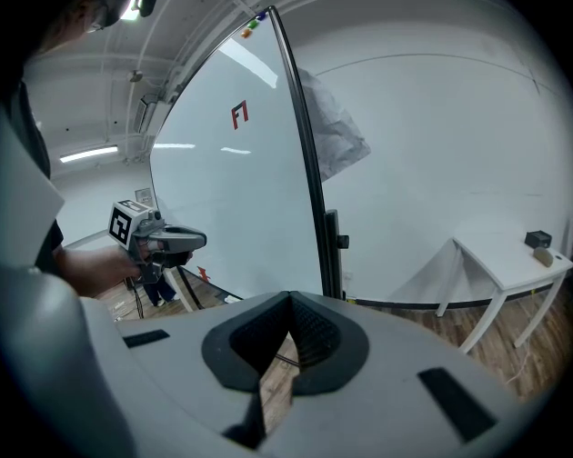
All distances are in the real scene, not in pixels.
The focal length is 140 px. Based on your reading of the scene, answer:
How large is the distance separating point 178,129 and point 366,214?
1.24 meters

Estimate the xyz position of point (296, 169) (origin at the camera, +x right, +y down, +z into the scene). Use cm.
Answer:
(1.7, -10.8, 23.5)

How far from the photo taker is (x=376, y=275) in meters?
1.06

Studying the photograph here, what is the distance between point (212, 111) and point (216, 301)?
6.779 feet

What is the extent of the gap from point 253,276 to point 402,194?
1088 mm

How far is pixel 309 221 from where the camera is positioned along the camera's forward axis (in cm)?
25.5

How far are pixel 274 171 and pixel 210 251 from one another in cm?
42.9

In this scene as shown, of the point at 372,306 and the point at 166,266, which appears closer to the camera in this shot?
the point at 166,266

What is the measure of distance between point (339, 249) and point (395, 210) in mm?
948

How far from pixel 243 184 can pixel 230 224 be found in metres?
0.13

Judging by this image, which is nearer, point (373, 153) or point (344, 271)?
point (373, 153)

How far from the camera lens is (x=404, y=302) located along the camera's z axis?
97.3 cm

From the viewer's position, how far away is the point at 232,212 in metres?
0.36

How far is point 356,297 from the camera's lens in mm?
1213

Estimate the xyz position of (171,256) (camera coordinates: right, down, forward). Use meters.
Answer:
(-0.238, 0.058, 0.233)

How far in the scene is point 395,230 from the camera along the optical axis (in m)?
0.89

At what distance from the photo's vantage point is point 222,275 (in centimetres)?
52.4

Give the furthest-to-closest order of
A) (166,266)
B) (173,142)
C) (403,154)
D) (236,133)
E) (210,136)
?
(403,154) → (173,142) → (210,136) → (236,133) → (166,266)

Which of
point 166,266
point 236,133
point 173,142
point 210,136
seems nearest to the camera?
point 166,266

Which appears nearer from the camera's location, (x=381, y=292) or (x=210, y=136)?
(x=210, y=136)

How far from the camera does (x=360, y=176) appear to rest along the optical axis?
2.966 feet

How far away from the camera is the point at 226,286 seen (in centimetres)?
53.6

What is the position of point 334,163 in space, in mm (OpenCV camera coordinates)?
(87, -121, 228)
